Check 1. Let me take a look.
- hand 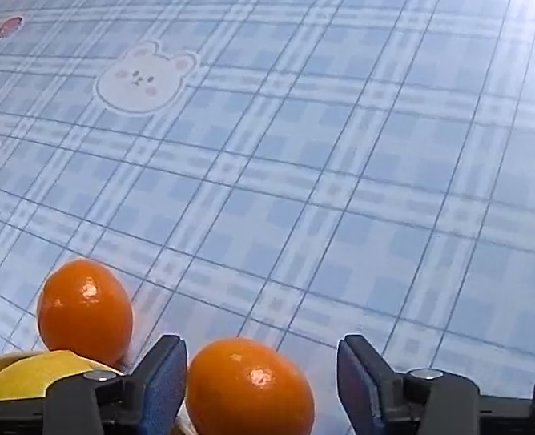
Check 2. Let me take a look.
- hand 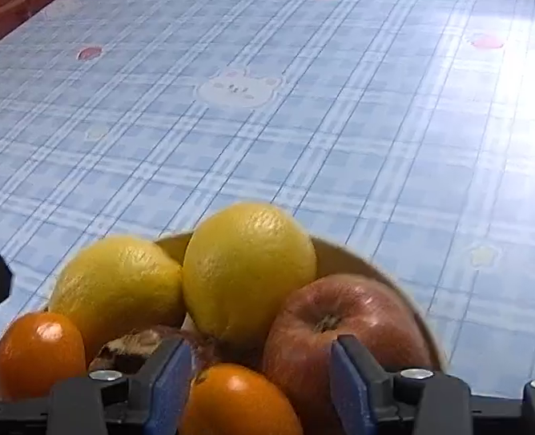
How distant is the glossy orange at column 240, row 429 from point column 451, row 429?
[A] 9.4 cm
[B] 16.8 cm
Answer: A
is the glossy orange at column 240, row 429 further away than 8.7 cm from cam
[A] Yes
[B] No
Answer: A
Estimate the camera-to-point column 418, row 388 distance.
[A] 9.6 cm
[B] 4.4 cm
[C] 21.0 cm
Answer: A
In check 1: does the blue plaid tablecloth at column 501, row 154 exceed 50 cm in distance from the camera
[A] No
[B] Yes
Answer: A
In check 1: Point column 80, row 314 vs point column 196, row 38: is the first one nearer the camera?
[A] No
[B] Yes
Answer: B
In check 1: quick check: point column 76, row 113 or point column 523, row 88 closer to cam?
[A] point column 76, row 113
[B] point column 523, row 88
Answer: B
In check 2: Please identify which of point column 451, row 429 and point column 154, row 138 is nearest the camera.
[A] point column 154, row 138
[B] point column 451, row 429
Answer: B
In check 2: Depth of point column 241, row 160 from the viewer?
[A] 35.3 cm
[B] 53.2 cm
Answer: A
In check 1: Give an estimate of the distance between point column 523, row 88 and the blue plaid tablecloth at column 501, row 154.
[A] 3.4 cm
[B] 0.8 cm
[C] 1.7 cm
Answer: A
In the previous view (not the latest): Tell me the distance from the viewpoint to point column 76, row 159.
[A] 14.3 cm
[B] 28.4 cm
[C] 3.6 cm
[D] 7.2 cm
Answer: B
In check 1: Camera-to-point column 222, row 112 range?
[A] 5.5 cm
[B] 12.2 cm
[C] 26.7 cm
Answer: C
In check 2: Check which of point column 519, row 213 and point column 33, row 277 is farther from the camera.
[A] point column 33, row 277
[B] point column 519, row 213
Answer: A
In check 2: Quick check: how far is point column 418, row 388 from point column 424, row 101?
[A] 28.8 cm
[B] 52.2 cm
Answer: A
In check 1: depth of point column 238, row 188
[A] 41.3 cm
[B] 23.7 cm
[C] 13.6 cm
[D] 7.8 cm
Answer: B
